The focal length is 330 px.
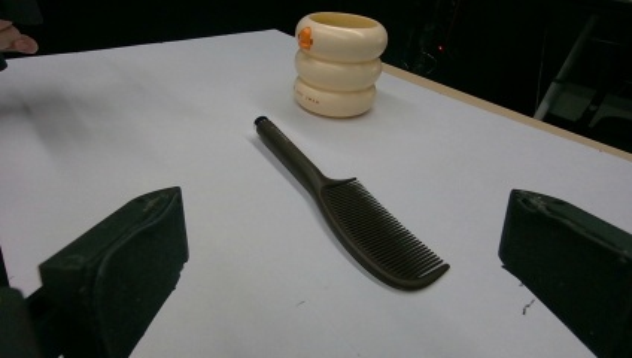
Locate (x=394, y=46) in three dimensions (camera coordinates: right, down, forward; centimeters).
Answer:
(42.0, -70.0, 172.2)

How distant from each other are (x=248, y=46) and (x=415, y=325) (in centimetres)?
53.9

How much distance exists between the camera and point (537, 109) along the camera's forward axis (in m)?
1.48

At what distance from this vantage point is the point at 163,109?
366 millimetres

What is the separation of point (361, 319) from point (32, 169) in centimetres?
28.8

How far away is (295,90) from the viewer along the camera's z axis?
0.39 metres

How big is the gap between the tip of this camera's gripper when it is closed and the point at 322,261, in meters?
0.11

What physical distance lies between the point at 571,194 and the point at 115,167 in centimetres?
41.1

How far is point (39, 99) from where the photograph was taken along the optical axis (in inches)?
14.26

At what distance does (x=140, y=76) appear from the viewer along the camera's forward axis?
436mm

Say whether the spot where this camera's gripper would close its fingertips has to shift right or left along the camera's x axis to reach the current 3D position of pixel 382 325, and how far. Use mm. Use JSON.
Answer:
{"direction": "right", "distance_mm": 29}

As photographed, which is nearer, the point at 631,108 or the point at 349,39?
the point at 349,39

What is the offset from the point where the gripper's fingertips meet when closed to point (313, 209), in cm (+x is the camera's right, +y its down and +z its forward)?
(-1.0, 1.8, 14.3)

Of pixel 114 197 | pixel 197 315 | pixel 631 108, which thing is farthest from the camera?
pixel 631 108

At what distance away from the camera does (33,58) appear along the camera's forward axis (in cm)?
45.3

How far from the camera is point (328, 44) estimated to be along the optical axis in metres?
0.33

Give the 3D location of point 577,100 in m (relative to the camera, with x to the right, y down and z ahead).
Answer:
(1.125, -0.334, 1.379)

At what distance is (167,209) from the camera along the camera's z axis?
0.07m

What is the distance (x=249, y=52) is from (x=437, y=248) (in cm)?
45.9

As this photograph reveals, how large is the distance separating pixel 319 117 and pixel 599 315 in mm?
336

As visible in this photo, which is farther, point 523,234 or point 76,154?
point 76,154

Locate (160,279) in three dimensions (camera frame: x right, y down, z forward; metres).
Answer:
(-0.034, 0.022, 0.070)

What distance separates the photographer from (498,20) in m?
1.51

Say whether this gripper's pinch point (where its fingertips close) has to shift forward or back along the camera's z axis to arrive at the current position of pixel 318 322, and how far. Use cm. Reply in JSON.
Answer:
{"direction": "forward", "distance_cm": 6.9}

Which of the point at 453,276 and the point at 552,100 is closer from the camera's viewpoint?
the point at 453,276

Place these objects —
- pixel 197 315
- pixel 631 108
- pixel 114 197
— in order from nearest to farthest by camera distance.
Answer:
pixel 197 315 → pixel 114 197 → pixel 631 108

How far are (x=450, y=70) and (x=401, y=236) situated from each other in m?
2.01
